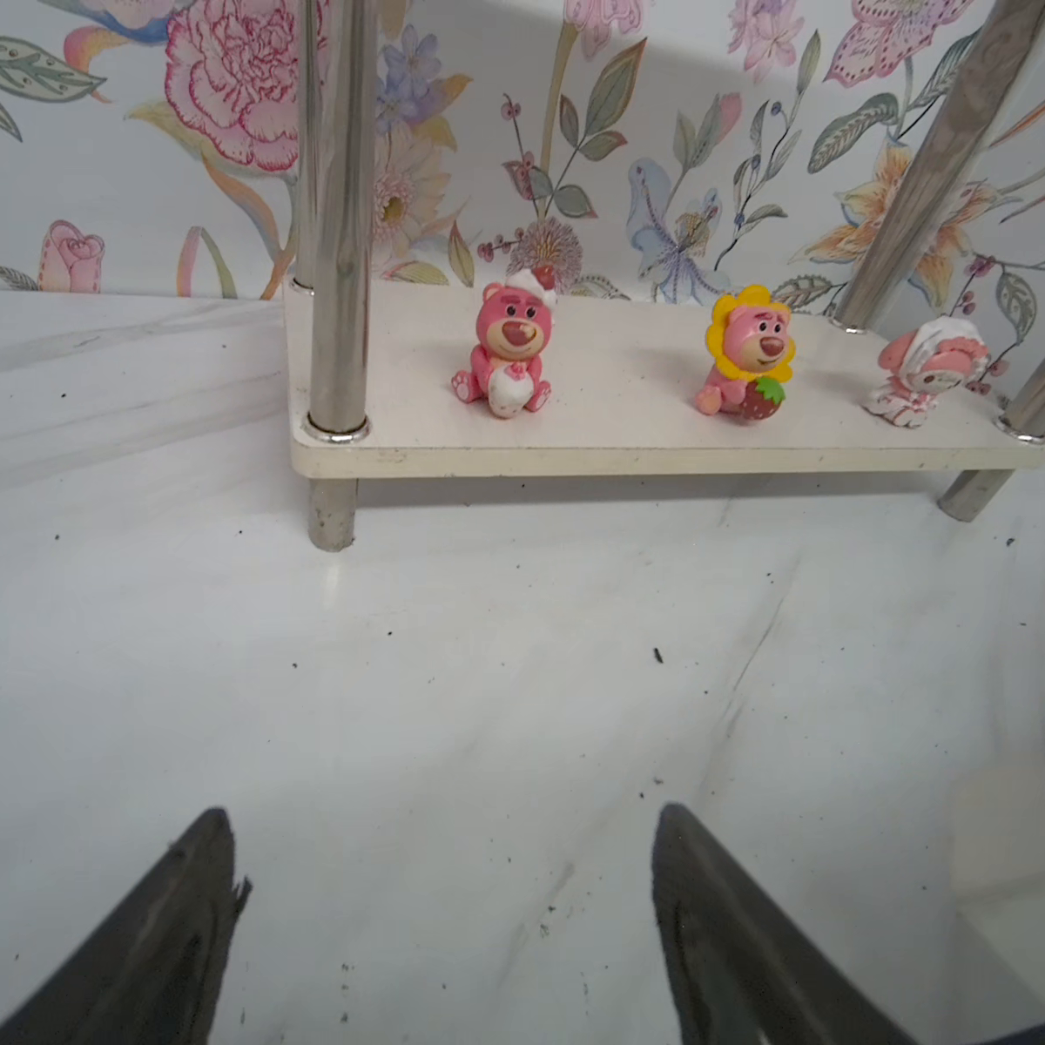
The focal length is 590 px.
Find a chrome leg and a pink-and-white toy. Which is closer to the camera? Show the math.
Chrome leg: at (329, 491), depth ~ 28.0 cm
Pink-and-white toy: at (939, 357), depth ~ 34.3 cm
Comparison: 28.0 < 34.3
Closer: chrome leg
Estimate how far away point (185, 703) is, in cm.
22.9
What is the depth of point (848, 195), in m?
0.709
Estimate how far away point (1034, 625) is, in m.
0.352
